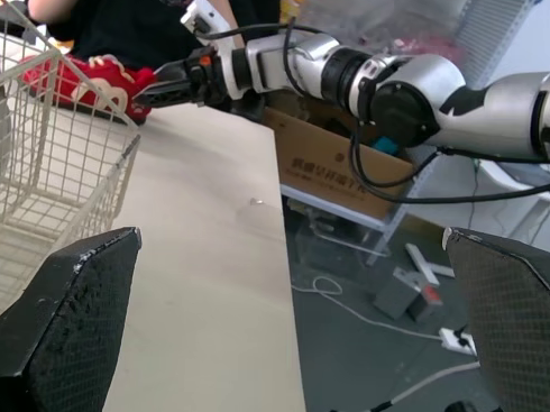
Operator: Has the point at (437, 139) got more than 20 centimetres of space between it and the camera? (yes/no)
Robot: Yes.
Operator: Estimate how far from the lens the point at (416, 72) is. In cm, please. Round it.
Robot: 40 centimetres.
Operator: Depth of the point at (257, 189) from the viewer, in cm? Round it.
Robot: 56 centimetres.
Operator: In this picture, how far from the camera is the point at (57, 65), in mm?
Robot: 277 millimetres.
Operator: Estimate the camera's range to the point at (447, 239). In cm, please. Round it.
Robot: 11 centimetres.
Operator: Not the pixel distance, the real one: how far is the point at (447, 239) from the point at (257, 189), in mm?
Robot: 454 millimetres.
